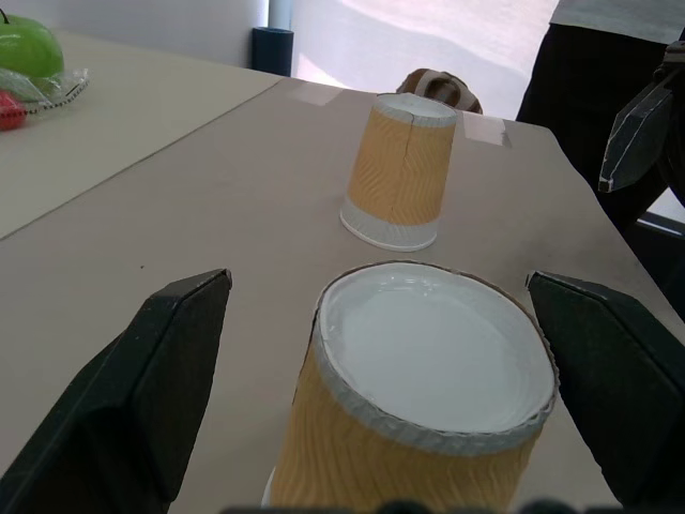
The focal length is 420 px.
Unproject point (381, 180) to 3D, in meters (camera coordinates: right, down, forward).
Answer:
(0.024, -0.048, 0.259)

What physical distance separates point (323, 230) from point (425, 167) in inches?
3.09

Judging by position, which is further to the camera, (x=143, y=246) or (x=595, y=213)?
(x=595, y=213)

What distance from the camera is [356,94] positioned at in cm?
62.1

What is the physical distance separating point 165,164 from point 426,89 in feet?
3.558

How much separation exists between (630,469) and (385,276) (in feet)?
0.199

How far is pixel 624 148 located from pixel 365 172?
145 millimetres

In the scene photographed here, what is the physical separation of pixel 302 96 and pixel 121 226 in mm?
378

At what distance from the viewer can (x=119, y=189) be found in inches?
11.50

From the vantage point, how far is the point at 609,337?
71mm

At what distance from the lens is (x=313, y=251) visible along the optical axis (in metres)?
0.264

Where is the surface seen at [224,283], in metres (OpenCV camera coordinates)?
(-0.027, 0.005, 0.095)

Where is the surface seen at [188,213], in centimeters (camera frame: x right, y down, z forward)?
(-10.1, -3.0, 27.9)

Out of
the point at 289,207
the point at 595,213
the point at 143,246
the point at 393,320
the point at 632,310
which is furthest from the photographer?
the point at 595,213

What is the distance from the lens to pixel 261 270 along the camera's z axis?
23.9 cm

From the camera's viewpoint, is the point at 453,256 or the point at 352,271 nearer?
the point at 352,271

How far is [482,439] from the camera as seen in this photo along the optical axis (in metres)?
0.073

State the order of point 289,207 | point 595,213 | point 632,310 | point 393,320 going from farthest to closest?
point 595,213 → point 289,207 → point 393,320 → point 632,310

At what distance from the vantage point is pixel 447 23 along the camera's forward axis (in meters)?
1.230

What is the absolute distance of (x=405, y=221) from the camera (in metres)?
0.268

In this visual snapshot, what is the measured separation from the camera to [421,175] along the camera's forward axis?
0.255 meters

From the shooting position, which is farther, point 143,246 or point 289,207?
point 289,207
